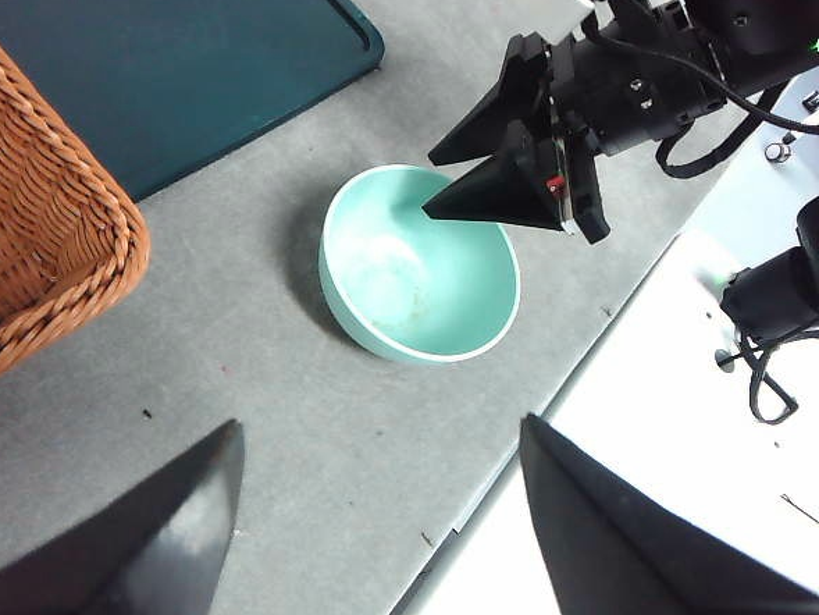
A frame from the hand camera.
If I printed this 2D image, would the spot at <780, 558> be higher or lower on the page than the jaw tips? lower
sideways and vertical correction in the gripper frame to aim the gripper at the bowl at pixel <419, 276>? right 2.1 centimetres and down 6.7 centimetres
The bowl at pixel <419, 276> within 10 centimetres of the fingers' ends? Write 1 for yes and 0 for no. 0
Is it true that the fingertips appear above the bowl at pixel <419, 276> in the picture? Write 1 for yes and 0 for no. 0
